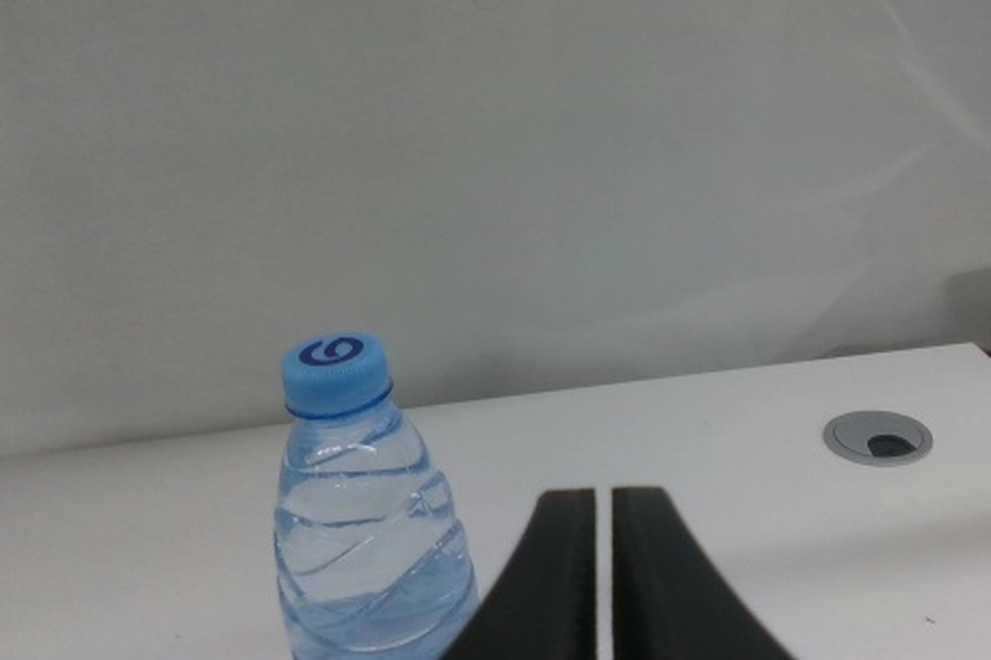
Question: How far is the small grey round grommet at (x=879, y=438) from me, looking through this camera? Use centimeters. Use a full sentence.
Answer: The camera sees the small grey round grommet at (x=879, y=438) at a depth of 53.3cm.

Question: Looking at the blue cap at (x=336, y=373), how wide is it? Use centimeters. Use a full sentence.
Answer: To fit around the blue cap at (x=336, y=373), the fingers should spread 2.9cm.

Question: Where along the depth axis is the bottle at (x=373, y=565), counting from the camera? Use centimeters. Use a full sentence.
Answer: From the viewpoint of this photo, the bottle at (x=373, y=565) is 28.8cm away.

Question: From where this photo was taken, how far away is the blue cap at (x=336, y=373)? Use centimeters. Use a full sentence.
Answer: In this image, the depth of the blue cap at (x=336, y=373) is roughly 27.5cm.

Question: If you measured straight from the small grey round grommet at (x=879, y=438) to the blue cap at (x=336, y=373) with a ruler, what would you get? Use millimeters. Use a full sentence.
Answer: Between the small grey round grommet at (x=879, y=438) and the blue cap at (x=336, y=373), the distance is 354mm.

